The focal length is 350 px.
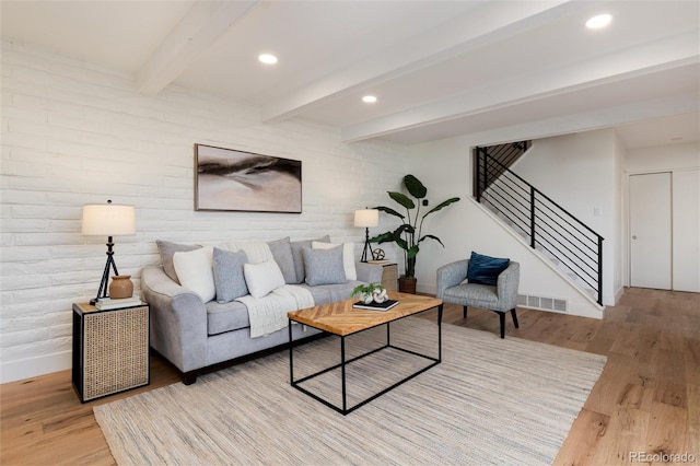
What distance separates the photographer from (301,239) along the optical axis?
4.42 m

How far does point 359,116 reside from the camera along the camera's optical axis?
4363mm

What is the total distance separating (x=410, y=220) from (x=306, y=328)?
3.33 m

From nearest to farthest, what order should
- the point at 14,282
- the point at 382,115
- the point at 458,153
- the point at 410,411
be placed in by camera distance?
the point at 410,411, the point at 14,282, the point at 382,115, the point at 458,153

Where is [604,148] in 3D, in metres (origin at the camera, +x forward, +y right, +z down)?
(4.78, 3.49, -1.16)

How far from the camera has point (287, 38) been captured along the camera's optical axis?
98.4 inches

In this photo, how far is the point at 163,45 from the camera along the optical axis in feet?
8.36

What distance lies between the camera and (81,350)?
89.0 inches

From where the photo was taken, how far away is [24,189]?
257 cm

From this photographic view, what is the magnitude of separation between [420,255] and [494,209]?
1.43 metres

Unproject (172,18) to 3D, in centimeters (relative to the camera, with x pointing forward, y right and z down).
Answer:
(226, -115, -139)

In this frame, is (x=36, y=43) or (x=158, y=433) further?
(x=36, y=43)

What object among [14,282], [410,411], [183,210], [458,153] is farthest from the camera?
[458,153]

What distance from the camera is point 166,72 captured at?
2643mm

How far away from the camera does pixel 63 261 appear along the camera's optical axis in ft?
8.98

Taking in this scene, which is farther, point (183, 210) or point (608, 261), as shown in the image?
point (608, 261)

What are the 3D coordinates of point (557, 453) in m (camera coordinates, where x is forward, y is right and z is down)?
(1.71, 1.02, 1.08)

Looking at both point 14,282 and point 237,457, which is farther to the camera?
point 14,282

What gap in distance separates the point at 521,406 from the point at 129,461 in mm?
2163

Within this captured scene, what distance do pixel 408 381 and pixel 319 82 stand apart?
2604 millimetres

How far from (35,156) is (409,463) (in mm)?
3263

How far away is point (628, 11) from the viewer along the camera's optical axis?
2.19 m

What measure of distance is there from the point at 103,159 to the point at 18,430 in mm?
1983
